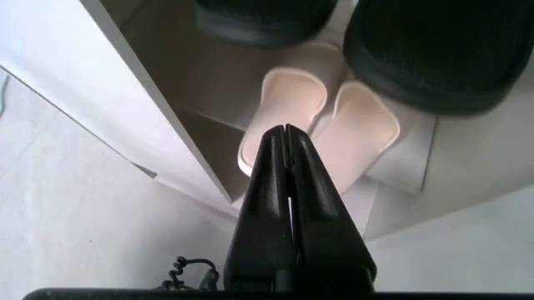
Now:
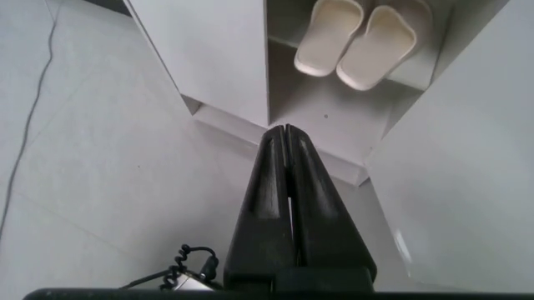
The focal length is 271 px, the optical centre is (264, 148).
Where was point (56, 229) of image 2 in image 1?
out of view
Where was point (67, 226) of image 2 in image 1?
out of view
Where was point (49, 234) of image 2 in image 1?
out of view
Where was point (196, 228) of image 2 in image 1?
out of view
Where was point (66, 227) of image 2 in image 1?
out of view
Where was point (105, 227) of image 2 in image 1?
out of view
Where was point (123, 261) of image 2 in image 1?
out of view
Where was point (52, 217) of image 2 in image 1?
out of view
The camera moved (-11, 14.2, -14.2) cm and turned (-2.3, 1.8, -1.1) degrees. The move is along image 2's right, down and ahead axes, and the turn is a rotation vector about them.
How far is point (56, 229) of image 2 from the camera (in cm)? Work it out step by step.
Same point in image 1: out of view, so can't triangulate
Estimated depth ≈ 85.4 cm
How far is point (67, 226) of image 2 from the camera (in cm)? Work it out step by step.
Same point in image 1: out of view, so can't triangulate
Estimated depth ≈ 85.6 cm
